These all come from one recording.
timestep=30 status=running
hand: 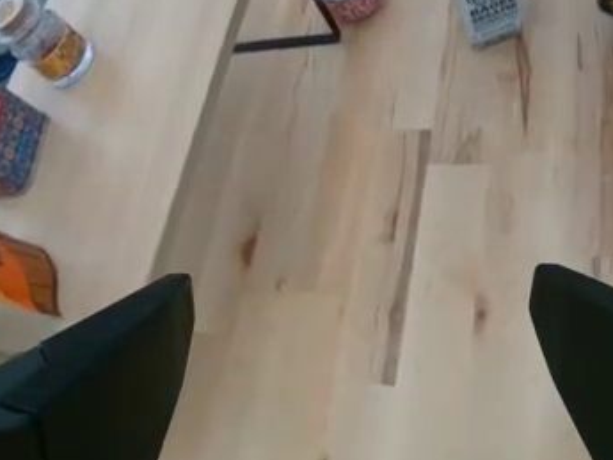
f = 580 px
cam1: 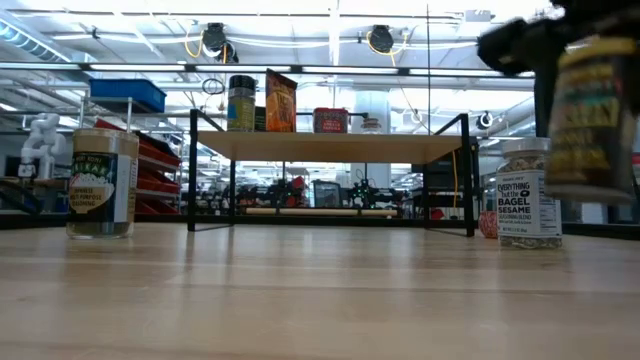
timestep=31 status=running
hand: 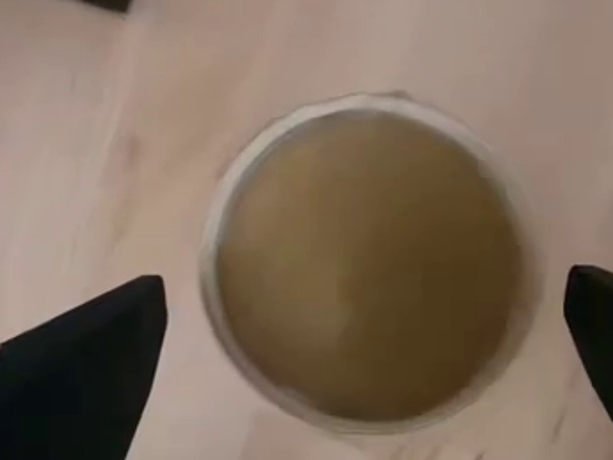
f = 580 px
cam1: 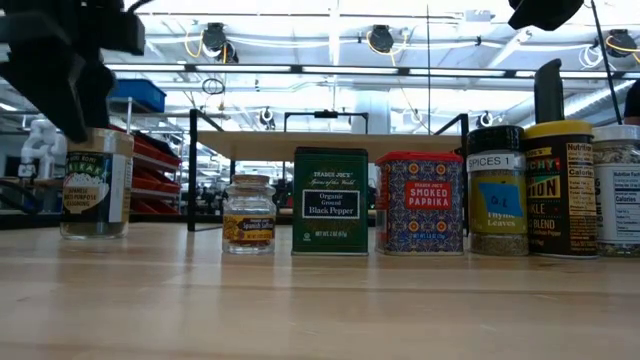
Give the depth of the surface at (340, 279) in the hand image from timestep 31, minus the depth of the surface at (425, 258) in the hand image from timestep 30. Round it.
-8 inches
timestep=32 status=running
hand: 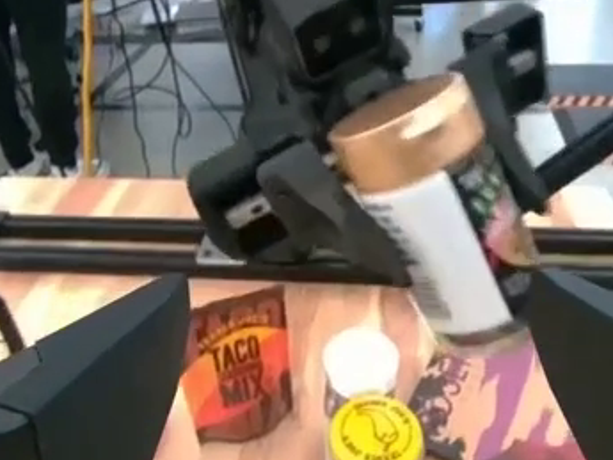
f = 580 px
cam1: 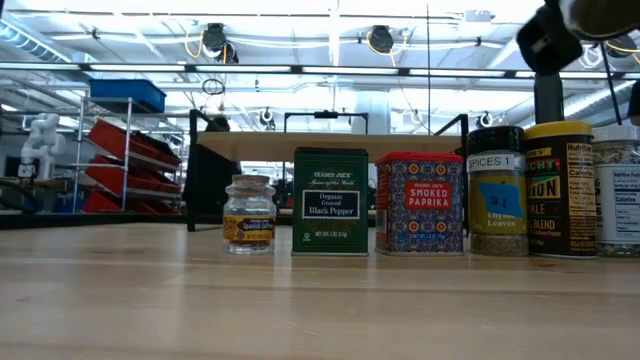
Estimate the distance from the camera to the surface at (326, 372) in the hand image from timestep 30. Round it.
16 inches
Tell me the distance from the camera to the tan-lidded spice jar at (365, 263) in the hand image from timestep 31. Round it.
8 inches
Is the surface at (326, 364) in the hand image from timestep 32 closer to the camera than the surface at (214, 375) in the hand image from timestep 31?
no
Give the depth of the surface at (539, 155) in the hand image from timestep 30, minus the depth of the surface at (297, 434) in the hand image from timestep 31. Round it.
7 inches
